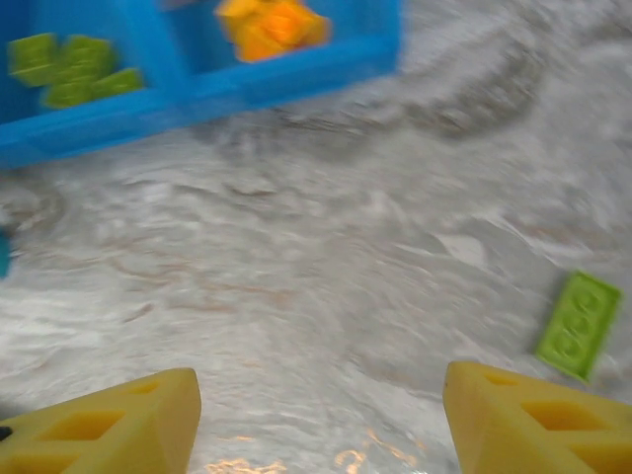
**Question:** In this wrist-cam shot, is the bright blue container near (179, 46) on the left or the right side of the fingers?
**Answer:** left

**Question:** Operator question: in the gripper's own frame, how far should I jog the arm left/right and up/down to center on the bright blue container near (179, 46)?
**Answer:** left: 89 millimetres / up: 78 millimetres

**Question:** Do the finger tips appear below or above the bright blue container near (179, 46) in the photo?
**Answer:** below

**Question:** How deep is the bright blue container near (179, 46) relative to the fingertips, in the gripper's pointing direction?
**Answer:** approximately 205 millimetres

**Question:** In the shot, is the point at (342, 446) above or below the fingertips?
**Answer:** below

